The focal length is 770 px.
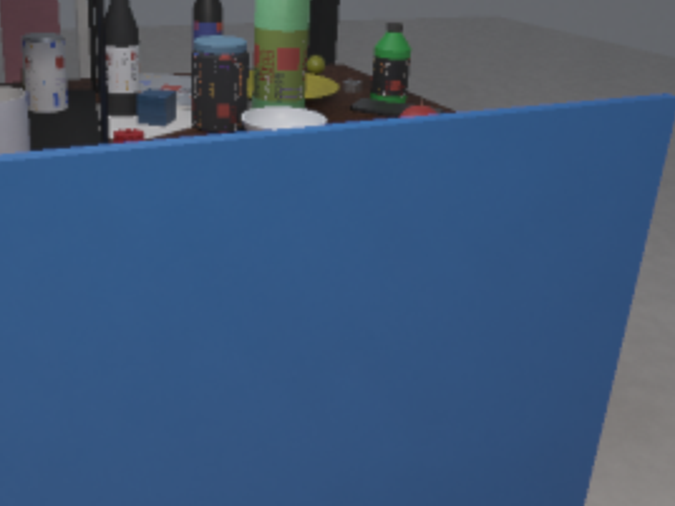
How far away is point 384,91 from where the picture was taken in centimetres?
141.4

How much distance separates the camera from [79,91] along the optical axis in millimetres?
1350

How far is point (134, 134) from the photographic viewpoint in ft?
3.64

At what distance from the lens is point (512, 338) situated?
3.476 feet

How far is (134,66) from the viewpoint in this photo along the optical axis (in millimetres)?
1214

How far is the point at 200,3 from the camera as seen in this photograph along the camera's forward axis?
1.45m

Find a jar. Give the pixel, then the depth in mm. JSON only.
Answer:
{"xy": [220, 84], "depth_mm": 1148}

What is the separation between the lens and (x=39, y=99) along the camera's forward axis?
3.910 ft

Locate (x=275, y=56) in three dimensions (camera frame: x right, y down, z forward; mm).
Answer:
(-97, -312, 1203)

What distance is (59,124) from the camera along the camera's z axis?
116.4cm

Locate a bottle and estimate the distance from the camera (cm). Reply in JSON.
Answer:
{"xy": [280, 26], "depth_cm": 118.2}

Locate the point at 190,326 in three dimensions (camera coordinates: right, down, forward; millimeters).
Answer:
(-153, 74, 802)
